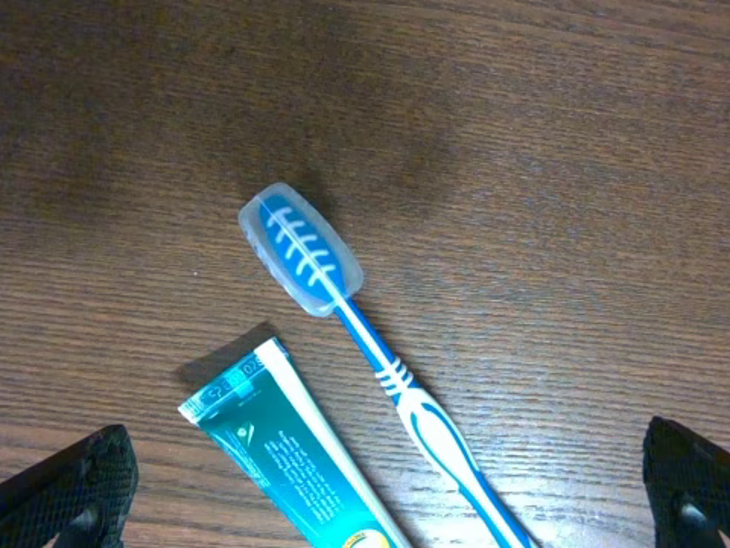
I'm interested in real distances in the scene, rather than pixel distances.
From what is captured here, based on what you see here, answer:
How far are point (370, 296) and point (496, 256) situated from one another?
4.2cm

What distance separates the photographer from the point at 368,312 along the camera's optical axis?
154 mm

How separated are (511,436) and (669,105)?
0.118 metres

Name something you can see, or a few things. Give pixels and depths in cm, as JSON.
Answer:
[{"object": "teal toothpaste tube", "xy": [288, 457], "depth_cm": 14.6}, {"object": "blue toothbrush", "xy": [367, 338], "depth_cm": 13.7}]

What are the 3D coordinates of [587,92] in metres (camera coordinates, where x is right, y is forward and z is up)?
(0.069, 0.150, 0.056)

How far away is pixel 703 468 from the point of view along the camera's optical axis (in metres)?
0.073

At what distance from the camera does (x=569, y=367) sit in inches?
6.38

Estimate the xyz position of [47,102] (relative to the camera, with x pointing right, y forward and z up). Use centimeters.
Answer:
(-8.9, 13.8, 4.8)

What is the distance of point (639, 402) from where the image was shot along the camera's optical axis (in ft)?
0.545

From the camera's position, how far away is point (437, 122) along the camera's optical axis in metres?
0.148

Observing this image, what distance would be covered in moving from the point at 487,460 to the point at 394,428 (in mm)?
34

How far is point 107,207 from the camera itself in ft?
0.469

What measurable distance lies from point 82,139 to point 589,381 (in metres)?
0.173

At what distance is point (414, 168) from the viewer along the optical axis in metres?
0.149

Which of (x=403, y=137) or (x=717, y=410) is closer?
(x=403, y=137)

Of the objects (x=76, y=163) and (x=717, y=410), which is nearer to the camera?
(x=76, y=163)

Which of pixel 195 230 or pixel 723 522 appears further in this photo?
pixel 195 230

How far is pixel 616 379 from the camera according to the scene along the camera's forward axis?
0.164 m
